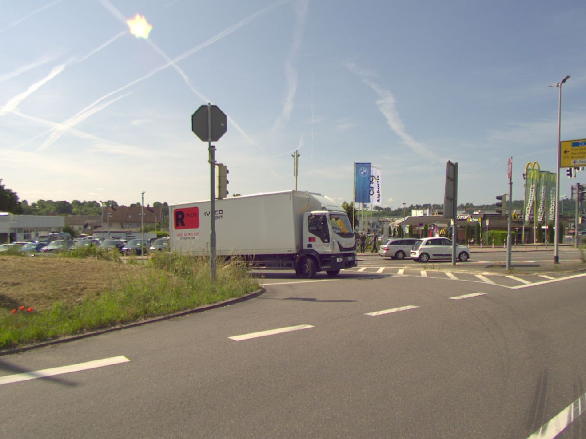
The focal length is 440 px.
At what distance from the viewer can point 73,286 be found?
941 centimetres

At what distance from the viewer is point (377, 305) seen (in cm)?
914

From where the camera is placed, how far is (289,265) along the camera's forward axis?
1859cm

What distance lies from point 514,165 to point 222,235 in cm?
1248

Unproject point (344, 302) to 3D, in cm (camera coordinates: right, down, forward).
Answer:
(111, 173, 958)

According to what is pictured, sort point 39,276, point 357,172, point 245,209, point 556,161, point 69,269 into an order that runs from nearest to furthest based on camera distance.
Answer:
point 39,276 < point 69,269 < point 245,209 < point 556,161 < point 357,172

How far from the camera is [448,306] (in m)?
9.02

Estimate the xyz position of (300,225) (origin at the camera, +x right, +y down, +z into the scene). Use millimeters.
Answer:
(323, 258, 18452)

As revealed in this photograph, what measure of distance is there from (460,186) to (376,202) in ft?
64.5

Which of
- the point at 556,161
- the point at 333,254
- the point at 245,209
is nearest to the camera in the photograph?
the point at 333,254

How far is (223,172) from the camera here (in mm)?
11275

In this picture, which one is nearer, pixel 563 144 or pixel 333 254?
pixel 333 254

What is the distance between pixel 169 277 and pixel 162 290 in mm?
2391

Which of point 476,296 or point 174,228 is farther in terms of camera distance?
point 174,228

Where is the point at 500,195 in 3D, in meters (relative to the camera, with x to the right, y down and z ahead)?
(8.51, -0.95, 18.73)

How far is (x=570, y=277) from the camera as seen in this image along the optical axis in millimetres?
15096

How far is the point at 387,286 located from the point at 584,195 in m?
40.7

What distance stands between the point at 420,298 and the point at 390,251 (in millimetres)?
21539

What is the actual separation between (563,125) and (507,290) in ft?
48.0

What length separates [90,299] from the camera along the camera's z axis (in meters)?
7.48

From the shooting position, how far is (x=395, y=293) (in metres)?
11.1

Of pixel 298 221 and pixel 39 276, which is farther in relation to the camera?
pixel 298 221

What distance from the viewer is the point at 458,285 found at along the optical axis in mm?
12966
